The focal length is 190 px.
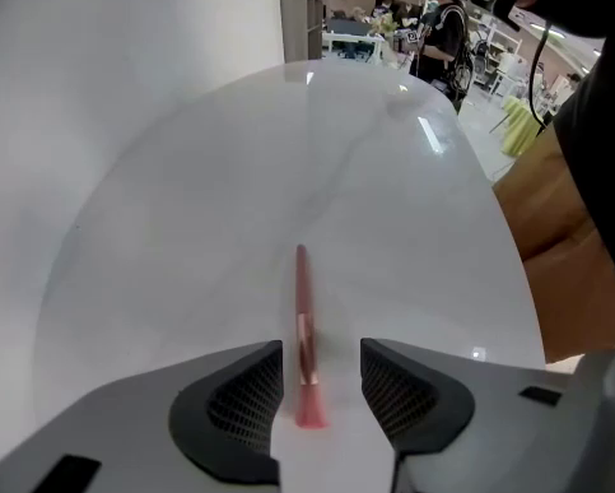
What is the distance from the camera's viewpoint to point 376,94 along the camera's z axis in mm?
283

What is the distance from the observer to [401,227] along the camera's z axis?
0.483 ft

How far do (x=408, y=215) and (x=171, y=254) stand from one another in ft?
0.652

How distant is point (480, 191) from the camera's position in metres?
0.170

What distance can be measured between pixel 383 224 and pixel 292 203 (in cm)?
7.8

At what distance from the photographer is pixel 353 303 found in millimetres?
120

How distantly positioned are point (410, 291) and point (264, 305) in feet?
0.331

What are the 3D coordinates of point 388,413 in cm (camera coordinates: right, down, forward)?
(3.5, 7.5, 6.5)

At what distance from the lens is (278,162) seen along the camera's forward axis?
182 mm

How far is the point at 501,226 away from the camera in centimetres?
14.9

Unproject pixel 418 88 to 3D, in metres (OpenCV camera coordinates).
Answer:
(0.249, -0.369, 0.327)

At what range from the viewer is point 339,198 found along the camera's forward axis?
16.1 centimetres

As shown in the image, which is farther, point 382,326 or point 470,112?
point 470,112

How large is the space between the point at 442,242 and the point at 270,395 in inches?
6.48

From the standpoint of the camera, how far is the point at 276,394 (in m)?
0.082

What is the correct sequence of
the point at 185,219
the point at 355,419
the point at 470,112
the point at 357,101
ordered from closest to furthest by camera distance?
the point at 355,419
the point at 185,219
the point at 357,101
the point at 470,112

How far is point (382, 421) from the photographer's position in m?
0.069

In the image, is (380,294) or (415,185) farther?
(415,185)

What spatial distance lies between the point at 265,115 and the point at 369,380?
0.994 ft

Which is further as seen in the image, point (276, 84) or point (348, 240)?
point (276, 84)

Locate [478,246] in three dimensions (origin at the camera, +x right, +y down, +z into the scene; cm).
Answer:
(15.6, 0.0, 13.9)

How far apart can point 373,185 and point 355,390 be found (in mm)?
164

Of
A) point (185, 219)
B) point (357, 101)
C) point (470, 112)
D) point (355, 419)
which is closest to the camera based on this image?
point (355, 419)
